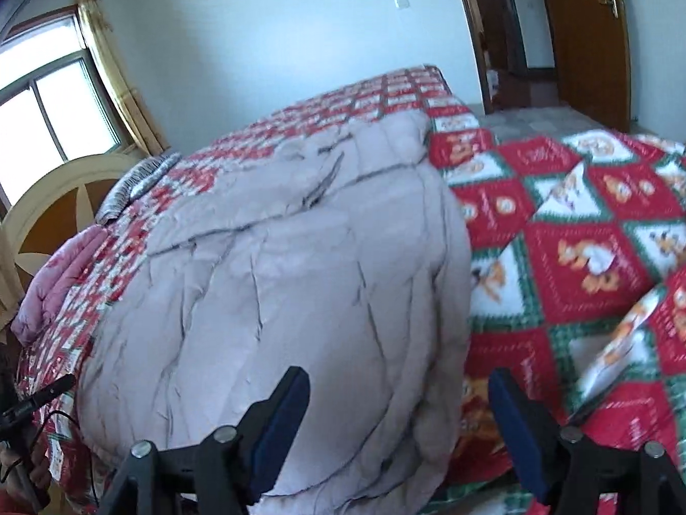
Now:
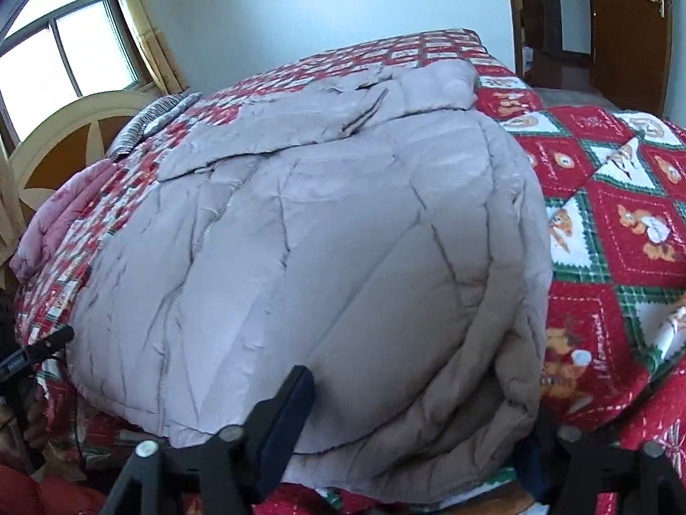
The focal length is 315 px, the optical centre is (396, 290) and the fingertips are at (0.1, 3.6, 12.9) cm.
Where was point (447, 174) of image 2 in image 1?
[386, 246]
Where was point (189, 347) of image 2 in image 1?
[188, 412]
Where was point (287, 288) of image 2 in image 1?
[262, 361]
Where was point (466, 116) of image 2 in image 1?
[413, 175]
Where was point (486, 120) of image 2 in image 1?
[429, 178]
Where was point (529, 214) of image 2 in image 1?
[448, 287]
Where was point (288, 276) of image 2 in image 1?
[261, 349]
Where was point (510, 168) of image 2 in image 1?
[438, 238]
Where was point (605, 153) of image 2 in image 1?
[549, 187]
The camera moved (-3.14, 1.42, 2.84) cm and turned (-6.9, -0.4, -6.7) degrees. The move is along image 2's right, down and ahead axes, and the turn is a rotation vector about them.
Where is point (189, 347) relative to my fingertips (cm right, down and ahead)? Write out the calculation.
Same point in image 1: (188, 412)
Lens distortion: too large to triangulate
Depth by eye ≈ 17.2 cm
Right of the camera ≈ -13.7 cm
Down from the camera ≈ 3.8 cm
From the fingertips = (right, down, depth) − fingertips = (-13.7, 3.8, 17.2) − (0.1, 3.6, 12.9) = (-13.8, 0.2, 4.3) cm
Between the fingers? no
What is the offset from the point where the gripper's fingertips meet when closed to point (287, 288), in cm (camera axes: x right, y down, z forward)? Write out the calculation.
Same point in image 1: (262, 361)
Lens distortion: too large to triangulate
Depth by eye ≈ 16.5 cm
Right of the camera ≈ -6.0 cm
Down from the camera ≈ -0.1 cm
From the fingertips = (right, down, depth) − fingertips = (-6.0, -0.1, 16.5) − (0.1, 3.6, 12.9) = (-6.1, -3.7, 3.6) cm
Between the fingers? no
